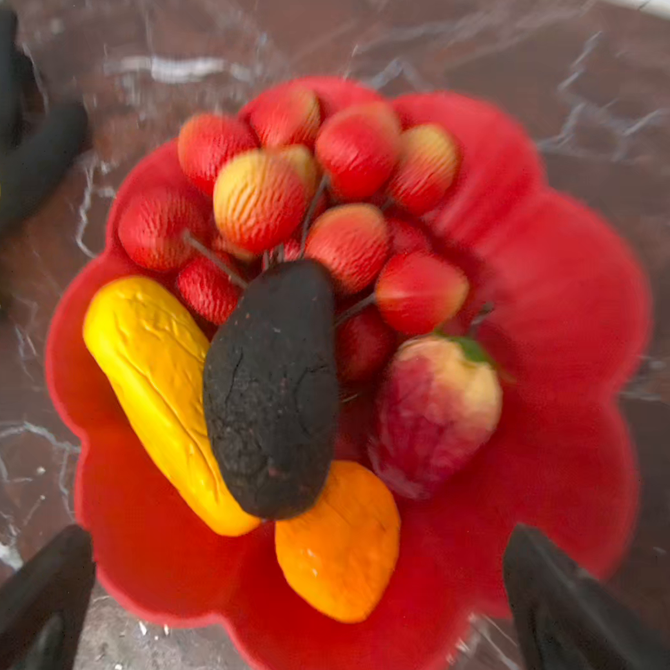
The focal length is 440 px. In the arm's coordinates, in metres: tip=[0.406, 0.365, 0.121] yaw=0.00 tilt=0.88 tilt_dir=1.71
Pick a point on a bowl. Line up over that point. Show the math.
Bowl: pixel (544, 260)
Spot straight below the gripper: (320, 526)
Gap right in the image ≈ 0.103 m
Gap up in the image ≈ 0.101 m
Image right, in the arm's axes = (cos(yaw), sin(yaw)) = (cos(0.00), sin(0.00)) = (1.000, 0.000)
Image up, in the arm's axes = (-sin(yaw), cos(yaw)) = (0.000, 1.000)
Move = gap right * image right + gap up * image up = 0.103 * (1.000, 0.000) + 0.101 * (0.000, 1.000) = (0.103, 0.101) m
Goal = tip + move = (0.406, 0.365) + (0.103, 0.101) = (0.509, 0.466) m
Length of the move = sqrt(0.103^2 + 0.101^2) = 0.144 m
Lined up already (within 0.02 m)? 0.144 >= 0.02, so no
